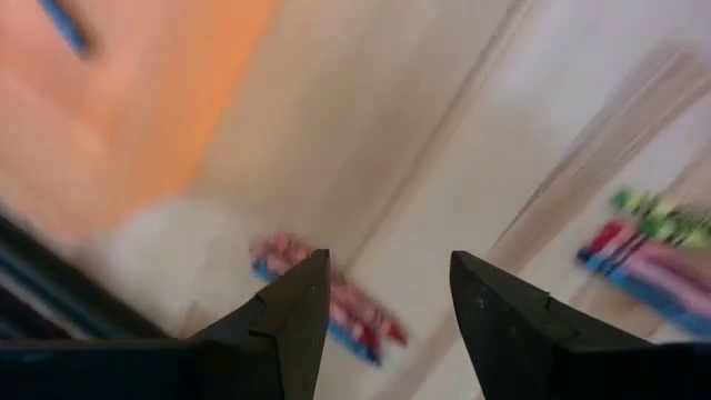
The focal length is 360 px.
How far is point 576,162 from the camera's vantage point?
162mm

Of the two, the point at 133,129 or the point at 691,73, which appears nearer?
the point at 691,73

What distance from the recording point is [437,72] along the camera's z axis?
167 millimetres

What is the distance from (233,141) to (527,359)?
0.576ft

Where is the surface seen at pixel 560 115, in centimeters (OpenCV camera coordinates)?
(9.0, -3.9, 16.0)

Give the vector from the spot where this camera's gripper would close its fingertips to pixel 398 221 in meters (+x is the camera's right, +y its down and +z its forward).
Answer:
(0.010, -0.010, 0.076)

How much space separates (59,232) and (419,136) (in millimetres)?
242

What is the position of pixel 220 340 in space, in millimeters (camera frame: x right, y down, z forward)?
(-22, 22, 56)

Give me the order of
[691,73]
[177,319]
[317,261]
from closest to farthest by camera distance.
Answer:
[317,261] → [691,73] → [177,319]

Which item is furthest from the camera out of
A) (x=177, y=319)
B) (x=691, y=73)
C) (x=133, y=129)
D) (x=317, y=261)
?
(x=177, y=319)

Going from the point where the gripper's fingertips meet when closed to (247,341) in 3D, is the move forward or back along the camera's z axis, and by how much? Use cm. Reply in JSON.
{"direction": "back", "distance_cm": 5.4}

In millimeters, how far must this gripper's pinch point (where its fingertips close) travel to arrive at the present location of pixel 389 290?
90

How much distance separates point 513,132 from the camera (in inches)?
6.51

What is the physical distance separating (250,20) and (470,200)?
0.142 m

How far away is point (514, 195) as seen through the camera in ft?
0.560

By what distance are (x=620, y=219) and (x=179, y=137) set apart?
0.228 metres

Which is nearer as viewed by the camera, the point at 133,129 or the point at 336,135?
the point at 336,135

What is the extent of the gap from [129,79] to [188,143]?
50 millimetres

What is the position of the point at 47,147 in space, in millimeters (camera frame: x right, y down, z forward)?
(-195, -35, 223)

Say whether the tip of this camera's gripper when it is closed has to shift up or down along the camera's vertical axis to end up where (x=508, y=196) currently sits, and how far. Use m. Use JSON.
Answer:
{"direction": "up", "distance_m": 0.022}

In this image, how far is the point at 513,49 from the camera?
0.158m

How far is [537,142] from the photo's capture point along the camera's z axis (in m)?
0.164

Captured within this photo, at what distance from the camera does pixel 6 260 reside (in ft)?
0.755

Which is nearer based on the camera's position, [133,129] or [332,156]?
[332,156]

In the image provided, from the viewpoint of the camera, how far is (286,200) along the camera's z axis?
0.647ft

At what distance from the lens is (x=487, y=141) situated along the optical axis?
0.553 feet

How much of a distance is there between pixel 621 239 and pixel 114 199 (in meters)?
0.277
